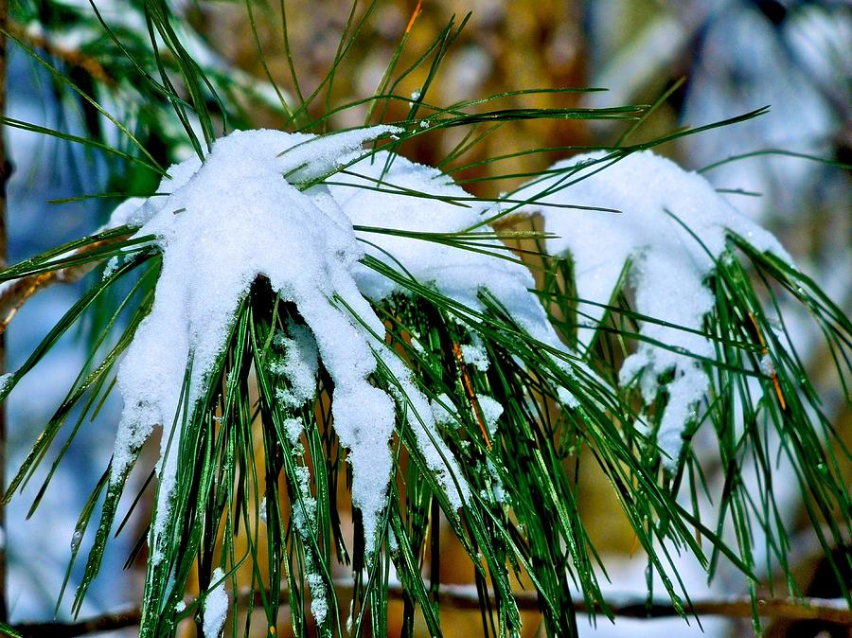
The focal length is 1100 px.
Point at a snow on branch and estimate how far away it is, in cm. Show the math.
Location: (655, 261)
Edge pixels: (604, 153), (678, 457)
Span in pixels = √((678 - 604)² + (457 - 153)²) = 313 px
Actual span ≈ 10.0 cm
Distance from the camera = focal length · actual span / span in pixels = 1100 · 10.0 / 313 = 35.1 cm
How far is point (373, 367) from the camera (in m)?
0.27
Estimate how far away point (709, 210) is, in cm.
34.9
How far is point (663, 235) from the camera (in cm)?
35.0
